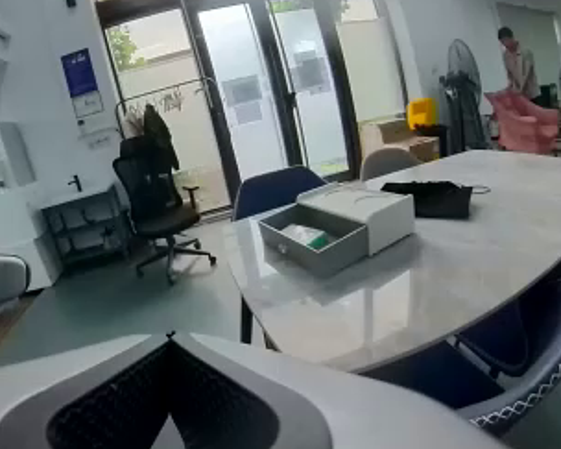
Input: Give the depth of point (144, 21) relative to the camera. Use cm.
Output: Roughly 222 cm.
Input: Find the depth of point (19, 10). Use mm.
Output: 1460 mm from the camera.
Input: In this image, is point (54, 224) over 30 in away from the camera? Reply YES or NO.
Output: YES.
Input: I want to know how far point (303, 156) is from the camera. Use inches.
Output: The depth is 128 in.
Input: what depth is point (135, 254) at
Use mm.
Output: The camera is 2415 mm from point (135, 254).
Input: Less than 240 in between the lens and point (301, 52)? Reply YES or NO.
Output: YES.
